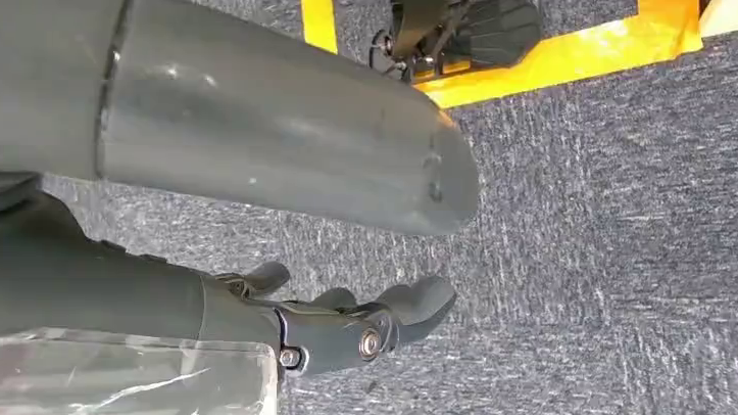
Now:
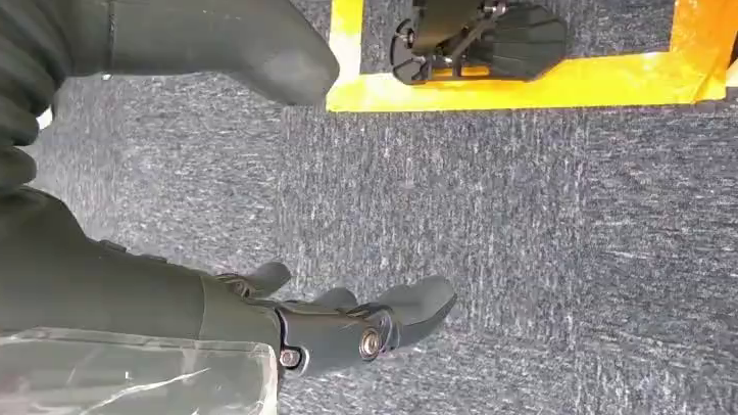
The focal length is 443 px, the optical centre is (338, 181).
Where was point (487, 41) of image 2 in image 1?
[463, 36]
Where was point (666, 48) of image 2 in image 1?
[635, 12]
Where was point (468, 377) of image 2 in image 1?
[508, 376]
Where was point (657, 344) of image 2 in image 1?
[694, 303]
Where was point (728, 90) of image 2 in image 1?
[704, 40]
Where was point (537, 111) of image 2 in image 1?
[524, 95]
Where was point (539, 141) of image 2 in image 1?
[532, 123]
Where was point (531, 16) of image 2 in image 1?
[501, 5]
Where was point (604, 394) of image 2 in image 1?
[651, 365]
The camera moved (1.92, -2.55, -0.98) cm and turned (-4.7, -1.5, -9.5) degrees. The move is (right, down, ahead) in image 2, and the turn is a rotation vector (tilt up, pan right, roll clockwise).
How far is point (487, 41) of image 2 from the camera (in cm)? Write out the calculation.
In image 1: (463, 36)
Lens distortion: small
Corrected for the turn = (463, 36) rotated by (4.7, 1.5, 9.5) degrees = (506, 18)
Parallax in y = 18 - 41 = -23 px
Pixels from centre = 18 - 181 = -163 px
Depth = (focal length * move down - pixels from centre * move ahead) / parallax = (443 * (-2.55) - (-163) * (-0.98)) / (-23) = (-1129.65 - 159.74) / (-23) = -1289.39 / (-23) = 56.1 cm
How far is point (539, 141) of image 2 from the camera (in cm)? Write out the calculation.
In image 1: (532, 123)
Lens distortion: small
Corrected for the turn = (532, 123) rotated by (4.7, 1.5, 9.5) degrees = (558, 120)
Parallax in y = 120 - 141 = -21 px
Pixels from centre = 120 - 181 = -61 px
Depth = (focal length * move down - pixels from centre * move ahead) / parallax = (443 * (-2.55) - (-61) * (-0.98)) / (-21) = (-1129.65 - 59.78) / (-21) = -1189.43 / (-21) = 56.6 cm
